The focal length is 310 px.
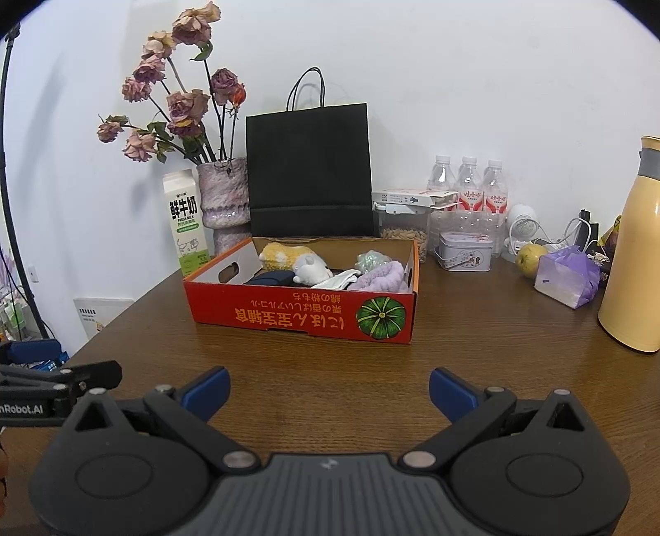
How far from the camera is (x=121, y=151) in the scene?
2.247ft

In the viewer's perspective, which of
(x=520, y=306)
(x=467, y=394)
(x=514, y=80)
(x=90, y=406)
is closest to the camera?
(x=90, y=406)

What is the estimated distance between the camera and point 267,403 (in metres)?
0.292

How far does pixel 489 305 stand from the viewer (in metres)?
0.439

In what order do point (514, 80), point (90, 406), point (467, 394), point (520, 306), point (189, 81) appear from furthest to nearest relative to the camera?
1. point (189, 81)
2. point (514, 80)
3. point (520, 306)
4. point (467, 394)
5. point (90, 406)

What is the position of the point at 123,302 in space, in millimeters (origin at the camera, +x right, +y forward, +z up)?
(-748, 919, -20)

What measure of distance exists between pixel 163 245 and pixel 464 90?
2.942 feet

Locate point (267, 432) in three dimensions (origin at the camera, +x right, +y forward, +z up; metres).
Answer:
(-0.058, 0.258, -0.124)

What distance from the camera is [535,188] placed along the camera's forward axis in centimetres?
58.2

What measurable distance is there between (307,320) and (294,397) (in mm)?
113

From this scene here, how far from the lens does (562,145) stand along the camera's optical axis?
51.4 centimetres

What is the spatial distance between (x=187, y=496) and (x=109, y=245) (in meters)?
1.100

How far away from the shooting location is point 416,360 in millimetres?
338

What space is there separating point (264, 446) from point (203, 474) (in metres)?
0.221

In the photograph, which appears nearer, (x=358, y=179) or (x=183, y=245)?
(x=358, y=179)

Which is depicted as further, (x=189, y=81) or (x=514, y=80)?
(x=189, y=81)

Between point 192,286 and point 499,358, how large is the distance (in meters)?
0.421

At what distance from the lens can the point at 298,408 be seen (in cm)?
28.6

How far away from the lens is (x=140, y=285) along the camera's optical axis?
88.3cm

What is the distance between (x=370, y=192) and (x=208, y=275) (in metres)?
0.326

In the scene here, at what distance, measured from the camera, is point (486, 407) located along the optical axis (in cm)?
7.4

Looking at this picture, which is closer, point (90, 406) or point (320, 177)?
point (90, 406)

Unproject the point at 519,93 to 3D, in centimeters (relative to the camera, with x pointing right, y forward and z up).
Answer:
(43.4, 48.8, 46.8)
